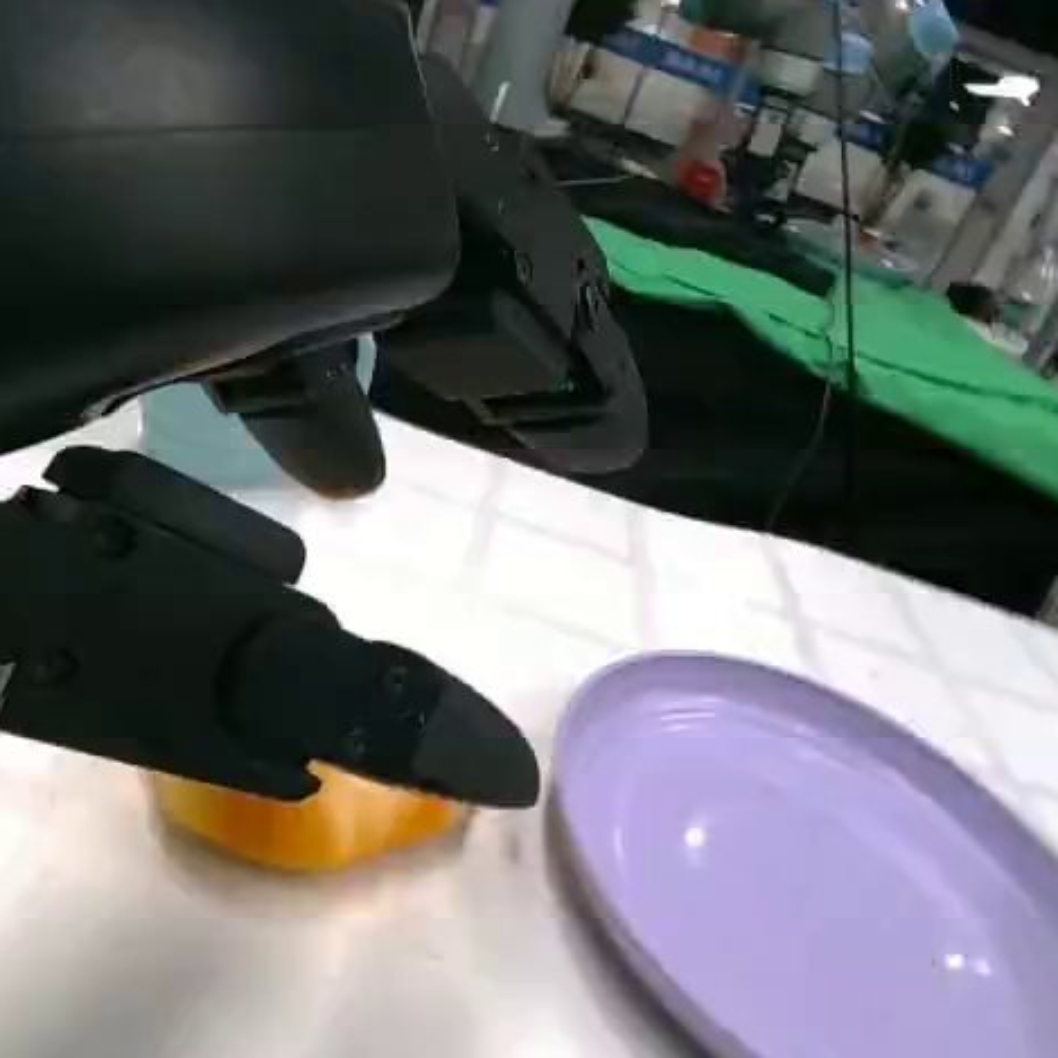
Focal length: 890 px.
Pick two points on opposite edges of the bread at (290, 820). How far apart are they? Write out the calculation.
Actual span ~ 9.3 cm
Opposite edges: (169, 827), (471, 811)
Apparent span = sqrt((471 - 169)**2 + (827 - 811)**2) = 302 px
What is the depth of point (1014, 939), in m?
0.302
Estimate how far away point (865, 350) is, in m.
0.794
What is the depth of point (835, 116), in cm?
115.1
